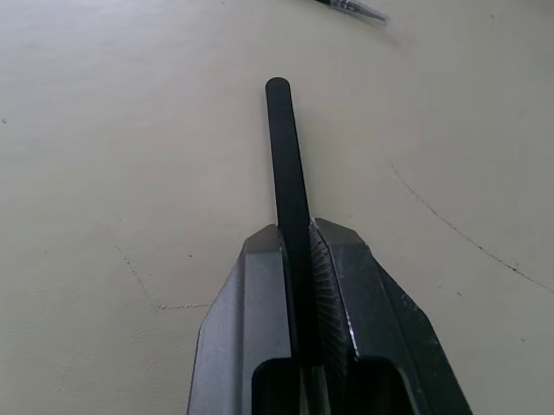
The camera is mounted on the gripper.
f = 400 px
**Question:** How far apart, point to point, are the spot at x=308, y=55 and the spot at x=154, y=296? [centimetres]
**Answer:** 9.4 cm

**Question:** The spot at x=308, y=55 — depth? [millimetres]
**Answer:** 137 mm

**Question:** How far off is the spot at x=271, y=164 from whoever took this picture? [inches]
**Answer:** 4.5 in

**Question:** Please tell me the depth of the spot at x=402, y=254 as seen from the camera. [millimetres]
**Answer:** 108 mm

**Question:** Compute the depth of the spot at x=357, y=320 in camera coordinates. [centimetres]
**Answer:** 6.5 cm

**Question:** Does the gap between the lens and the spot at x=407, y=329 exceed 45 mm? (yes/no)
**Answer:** Yes

